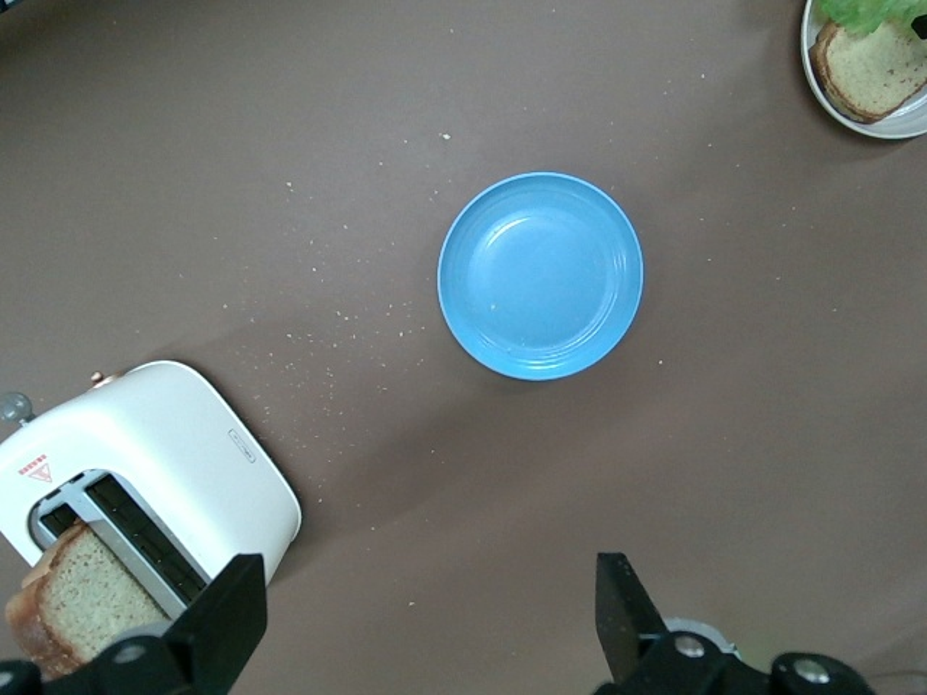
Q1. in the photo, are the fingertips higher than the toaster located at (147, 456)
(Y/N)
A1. N.

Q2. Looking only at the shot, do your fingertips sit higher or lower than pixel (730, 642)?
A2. The fingertips are higher in the shot.

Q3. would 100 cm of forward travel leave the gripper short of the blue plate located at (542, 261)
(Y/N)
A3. N

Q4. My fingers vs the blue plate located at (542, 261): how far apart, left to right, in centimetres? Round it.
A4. Should be 8 cm to the right.

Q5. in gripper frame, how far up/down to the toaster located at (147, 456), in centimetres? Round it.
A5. The gripper should go 4 cm down.

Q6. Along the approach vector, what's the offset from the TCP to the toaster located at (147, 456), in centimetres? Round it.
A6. Estimated 25 cm.

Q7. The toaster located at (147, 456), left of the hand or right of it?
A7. Easy: left.

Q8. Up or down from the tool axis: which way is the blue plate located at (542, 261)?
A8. The gripper should go up.

